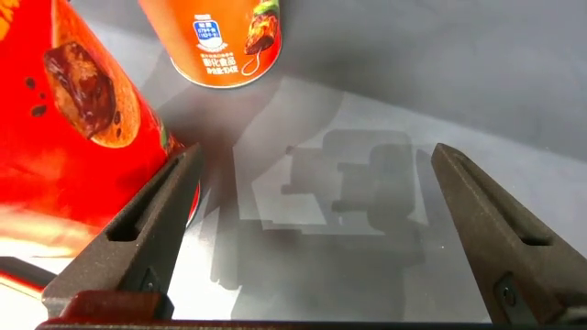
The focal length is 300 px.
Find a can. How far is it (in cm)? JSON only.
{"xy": [218, 35], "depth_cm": 14.0}
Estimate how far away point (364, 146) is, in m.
0.16
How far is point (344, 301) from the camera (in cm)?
13.4
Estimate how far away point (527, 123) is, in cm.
17.0
